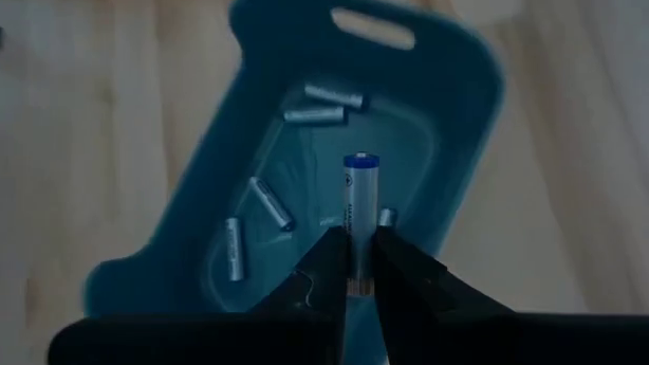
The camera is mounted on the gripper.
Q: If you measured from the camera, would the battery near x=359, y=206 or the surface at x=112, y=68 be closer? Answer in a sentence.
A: Between the surface at x=112, y=68 and the battery near x=359, y=206, the nearer to the camera turns out to be the battery near x=359, y=206.
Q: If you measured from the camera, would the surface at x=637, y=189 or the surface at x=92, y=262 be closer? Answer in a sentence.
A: Between the surface at x=92, y=262 and the surface at x=637, y=189, the nearer to the camera turns out to be the surface at x=637, y=189.
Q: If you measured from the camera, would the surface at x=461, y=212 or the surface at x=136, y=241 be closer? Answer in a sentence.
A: Between the surface at x=136, y=241 and the surface at x=461, y=212, the nearer to the camera turns out to be the surface at x=461, y=212.
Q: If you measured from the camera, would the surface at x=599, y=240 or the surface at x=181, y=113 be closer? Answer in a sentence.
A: Between the surface at x=181, y=113 and the surface at x=599, y=240, the nearer to the camera turns out to be the surface at x=599, y=240.
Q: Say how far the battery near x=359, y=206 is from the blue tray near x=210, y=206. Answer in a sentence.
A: distance from the battery near x=359, y=206 to the blue tray near x=210, y=206 is roughly 16.0cm
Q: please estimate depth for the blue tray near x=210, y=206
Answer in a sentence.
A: The estimated depth of the blue tray near x=210, y=206 from the camera is 23.2cm.
